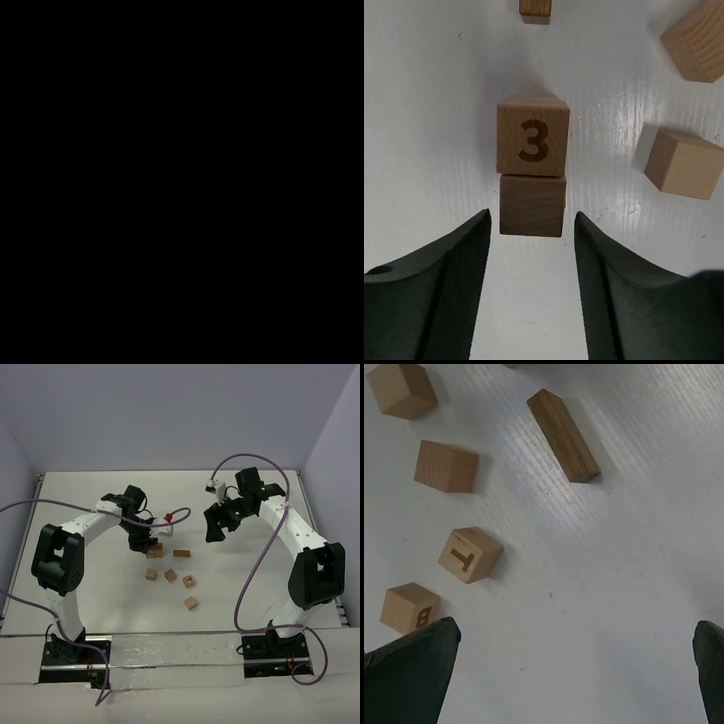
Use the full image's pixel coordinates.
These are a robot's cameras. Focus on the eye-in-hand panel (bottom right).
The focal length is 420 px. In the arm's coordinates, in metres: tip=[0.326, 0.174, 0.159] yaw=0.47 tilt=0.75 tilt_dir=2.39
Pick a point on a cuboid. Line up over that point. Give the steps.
Cuboid: at (563, 435)
Spot straight below the gripper: (648, 568)
Gap right in the image ~ -0.050 m
Gap up in the image ~ 0.086 m
Image right, in the arm's axes = (cos(yaw), sin(yaw)) = (cos(0.47), sin(0.47)) = (0.892, 0.453)
Image up, in the arm's axes = (-sin(yaw), cos(yaw)) = (-0.453, 0.892)
Move = gap right * image right + gap up * image up = -0.050 * (0.892, 0.453) + 0.086 * (-0.453, 0.892) = (-0.084, 0.054) m
Target = tip + move = (0.326, 0.174) + (-0.084, 0.054) = (0.242, 0.228) m
Distance to move = sqrt((-0.084)**2 + 0.054**2) = 0.100 m
Already lined up (within 0.02 m)? 0.100 >= 0.02, so no
